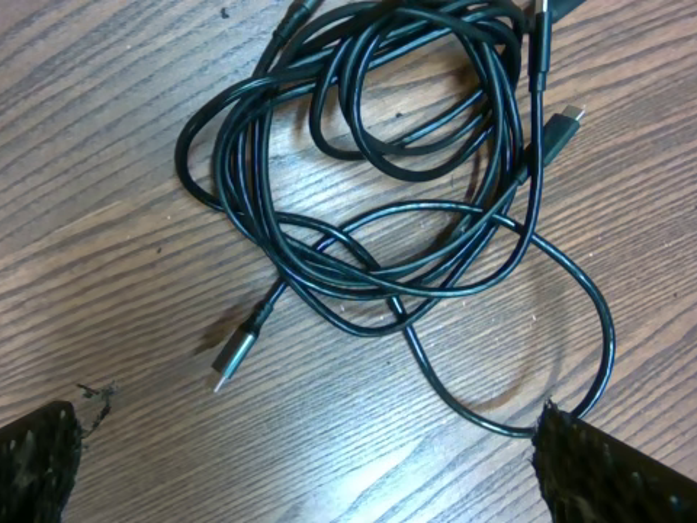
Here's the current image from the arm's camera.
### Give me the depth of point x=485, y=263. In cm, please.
23 centimetres

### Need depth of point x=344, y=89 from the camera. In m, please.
0.17 metres

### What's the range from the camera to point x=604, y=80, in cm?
23 centimetres

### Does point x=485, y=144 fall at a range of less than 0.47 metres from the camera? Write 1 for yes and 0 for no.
1

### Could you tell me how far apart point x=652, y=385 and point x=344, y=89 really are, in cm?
23 centimetres

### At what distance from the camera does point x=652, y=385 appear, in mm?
266 millimetres

